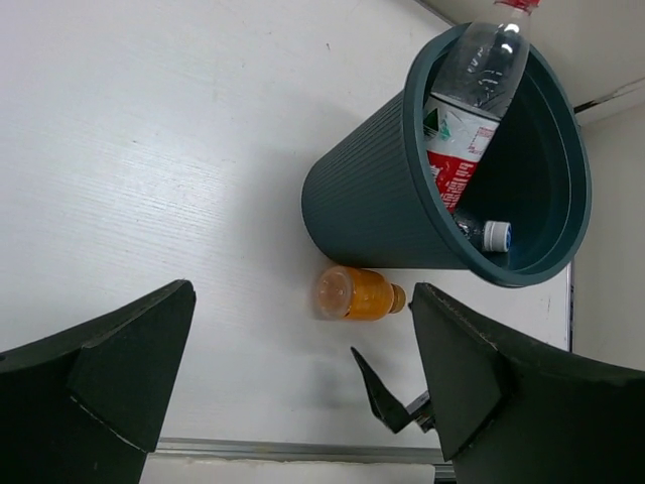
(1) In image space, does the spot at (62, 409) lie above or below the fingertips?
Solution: below
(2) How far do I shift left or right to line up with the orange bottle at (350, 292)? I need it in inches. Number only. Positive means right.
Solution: 1.7
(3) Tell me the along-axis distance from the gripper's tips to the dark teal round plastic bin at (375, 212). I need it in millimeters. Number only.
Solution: 173
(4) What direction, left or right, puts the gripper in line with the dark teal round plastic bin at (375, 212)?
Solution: right
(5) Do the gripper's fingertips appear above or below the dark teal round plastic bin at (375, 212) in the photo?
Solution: below
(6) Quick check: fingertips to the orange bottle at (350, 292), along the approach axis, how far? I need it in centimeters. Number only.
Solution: 16.0
